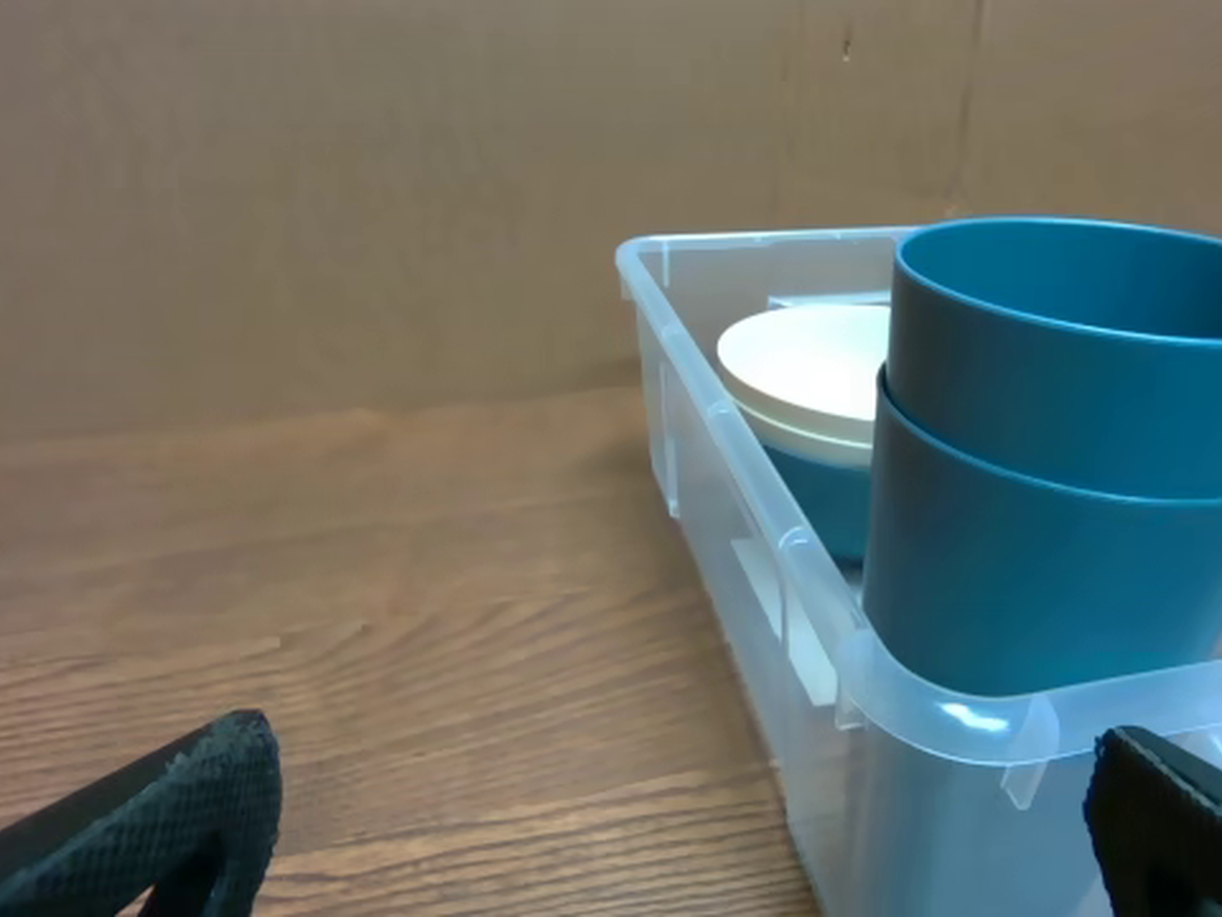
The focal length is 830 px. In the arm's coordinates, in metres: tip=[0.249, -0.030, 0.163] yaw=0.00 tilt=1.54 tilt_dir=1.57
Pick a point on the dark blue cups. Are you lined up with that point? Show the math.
Dark blue cups: at (1095, 447)
Spot straight below the gripper: below the picture
Error right in the picture ~ 0.073 m
Error up in the picture ~ 0.062 m
Picture right, in the arm's axes = (cos(yaw), sin(yaw)) = (cos(0.00), sin(0.00)) = (1.000, 0.000)
Picture up, in the arm's axes = (-sin(yaw), cos(yaw)) = (0.000, 1.000)
Move = error right * picture right + error up * picture up = 0.073 * (1.000, 0.000) + 0.062 * (0.000, 1.000) = (0.073, 0.062) m
Goal = tip + move = (0.249, -0.030) + (0.073, 0.062) = (0.322, 0.032) m
Length of the move = sqrt(0.073**2 + 0.062**2) = 0.096 m
Lined up (within 0.02 m)? 0.096 >= 0.02, so no
